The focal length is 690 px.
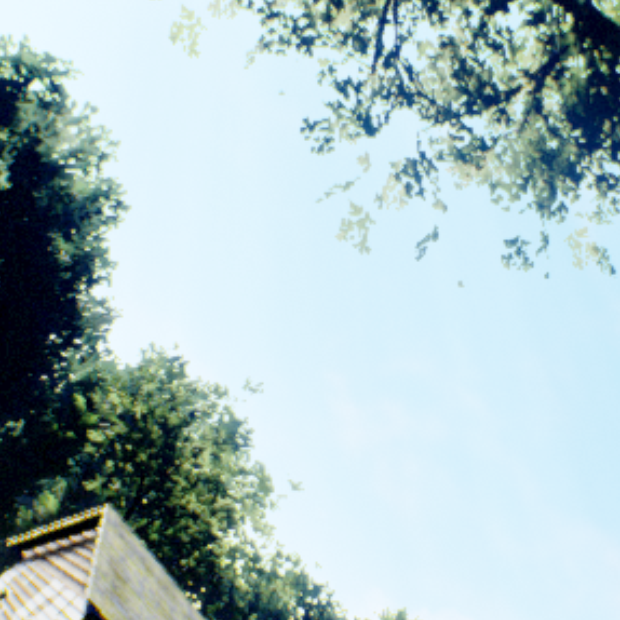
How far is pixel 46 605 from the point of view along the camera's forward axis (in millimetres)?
17639

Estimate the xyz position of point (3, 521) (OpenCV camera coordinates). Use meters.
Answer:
(-31.99, 22.99, 77.71)

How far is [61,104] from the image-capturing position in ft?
250

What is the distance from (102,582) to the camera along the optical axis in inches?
607

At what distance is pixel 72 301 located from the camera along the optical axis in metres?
71.7

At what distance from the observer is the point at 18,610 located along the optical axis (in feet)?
61.8

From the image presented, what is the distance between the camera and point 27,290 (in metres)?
64.1

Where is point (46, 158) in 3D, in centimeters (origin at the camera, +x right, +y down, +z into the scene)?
(-2622, -1518, 7631)

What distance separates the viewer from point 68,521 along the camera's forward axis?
880 inches

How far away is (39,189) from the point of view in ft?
234

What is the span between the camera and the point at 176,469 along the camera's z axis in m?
53.0

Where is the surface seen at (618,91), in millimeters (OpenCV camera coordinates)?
(5256, -3641, 11244)
